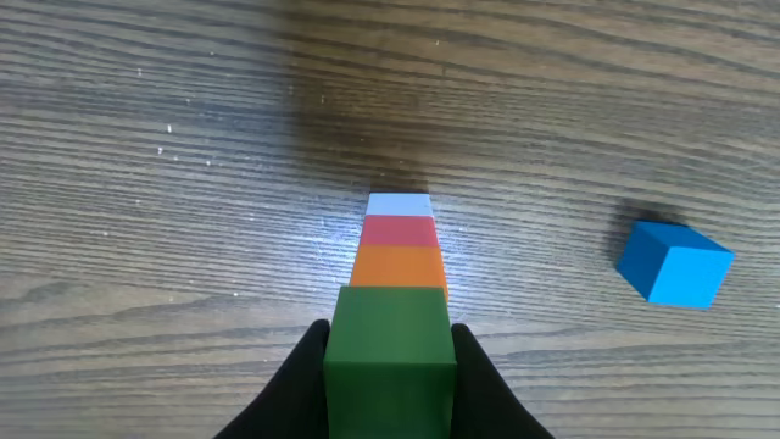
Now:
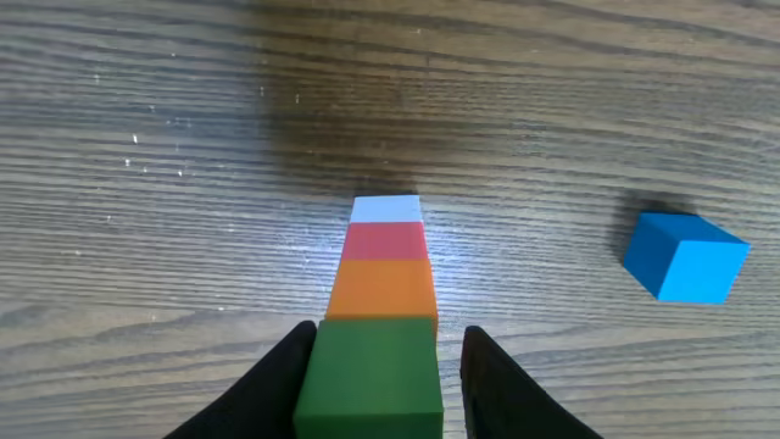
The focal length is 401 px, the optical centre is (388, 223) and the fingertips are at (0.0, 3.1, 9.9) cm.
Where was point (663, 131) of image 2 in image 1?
[658, 145]
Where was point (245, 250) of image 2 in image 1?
[263, 239]
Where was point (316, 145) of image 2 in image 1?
[337, 143]
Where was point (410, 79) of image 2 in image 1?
[427, 86]
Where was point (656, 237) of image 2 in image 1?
[649, 244]
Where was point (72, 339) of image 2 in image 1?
[92, 317]
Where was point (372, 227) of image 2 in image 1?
[387, 219]
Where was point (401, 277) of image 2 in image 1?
[414, 259]
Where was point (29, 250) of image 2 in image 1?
[60, 229]
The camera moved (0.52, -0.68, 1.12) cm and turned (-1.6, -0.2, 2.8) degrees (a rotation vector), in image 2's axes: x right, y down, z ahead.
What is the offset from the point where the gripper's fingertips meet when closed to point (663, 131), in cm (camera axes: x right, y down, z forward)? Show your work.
Same point in image 1: (658, 145)
Lens distortion: small
Corrected for the turn = (658, 145) rotated by (1.6, 0.2, -2.8) degrees = (657, 120)
Parallax in y = 120 − 131 = -11 px
Pixels from centre = 120 − 223 = -103 px
Depth = (focal length × move down − pixels from centre × move ahead) / parallax = (401 × (-0.68) − (-103) × 1.12) / (-11) = (-272.68 − (-115.36)) / (-11) = -157.32 / (-11) = 14.3 cm
Right of the camera ≈ 9.9 cm
Down from the camera ≈ -3.4 cm
Offset = (right, down, depth) − fingertips = (9.9, -3.4, 14.3) − (0.0, 3.1, 9.9) = (9.9, -6.5, 4.4) cm
Is that point where the fingertips would close? no
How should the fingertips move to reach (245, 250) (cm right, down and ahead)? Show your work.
Same point in image 1: (263, 239)
Lens distortion: small
Corrected for the turn = (263, 239) rotated by (1.6, 0.2, -2.8) degrees = (265, 234)
Parallax in x = 265 − 245 = 20 px
Pixels from centre = 265 − 388 = -123 px
Depth = (focal length × move right − pixels from centre × move ahead) / parallax = (401 × 0.52 − (-123) × 1.12) / 20 = (208.52 − (-137.76)) / 20 = 346.28 / 20 = 17.3 cm
Right of the camera = (x − centre x) × depth / focal length = (245 − 388) × 17.3 / 401 = -6.2 cm
Down from the camera = (y − centre y) × depth / focal length = (250 − 223) × 17.3 / 401 = 1.2 cm
Offset = (right, down, depth) − fingertips = (-6.2, 1.2, 17.3) − (0.0, 3.1, 9.9) = (-6.2, -1.9, 7.4) cm
Is that point where the fingertips would close? no
